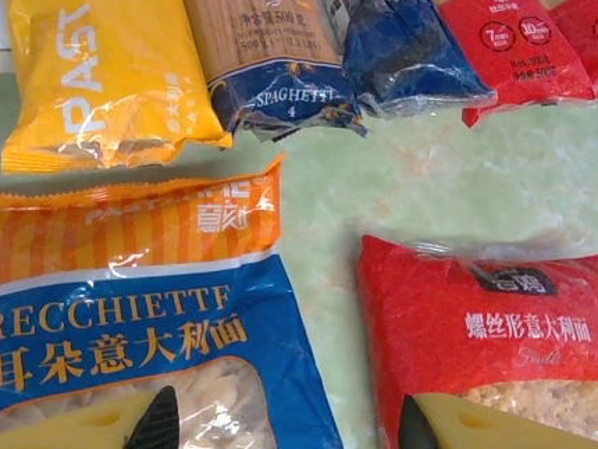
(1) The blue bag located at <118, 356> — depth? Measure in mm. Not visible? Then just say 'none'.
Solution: 220 mm.
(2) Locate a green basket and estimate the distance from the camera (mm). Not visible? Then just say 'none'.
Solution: none
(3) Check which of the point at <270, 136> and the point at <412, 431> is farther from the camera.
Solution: The point at <270, 136>.
